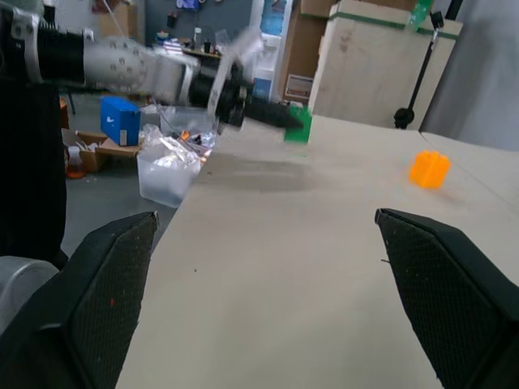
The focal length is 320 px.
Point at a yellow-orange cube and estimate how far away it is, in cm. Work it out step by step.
Pixel: (431, 166)
Opposite edges: (423, 187), (436, 152)
Span in the image = sqrt((436 - 423)^2 + (187 - 152)^2) = 37 px
Real span: about 5.1 cm
Distance = focal length * real span / span in the image = 320 * 5.1 / 37 = 44.1 cm
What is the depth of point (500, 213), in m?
0.399
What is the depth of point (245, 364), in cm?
16.8
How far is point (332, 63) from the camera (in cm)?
119.2
